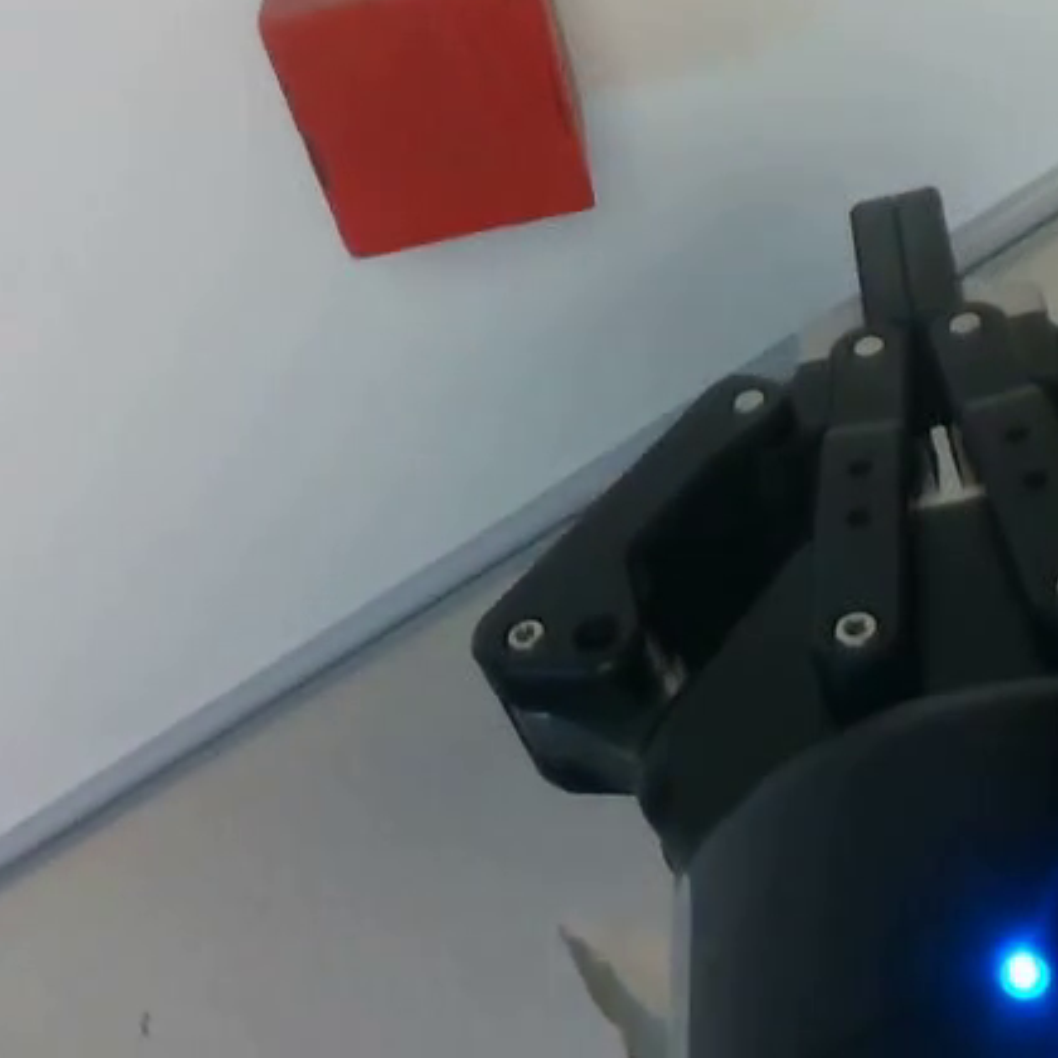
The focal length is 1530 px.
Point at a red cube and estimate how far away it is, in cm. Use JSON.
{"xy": [426, 61], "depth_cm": 27.3}
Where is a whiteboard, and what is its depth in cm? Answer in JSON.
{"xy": [147, 532], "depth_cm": 39.6}
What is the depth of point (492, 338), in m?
0.371
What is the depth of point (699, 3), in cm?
32.5
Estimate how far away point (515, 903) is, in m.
0.520
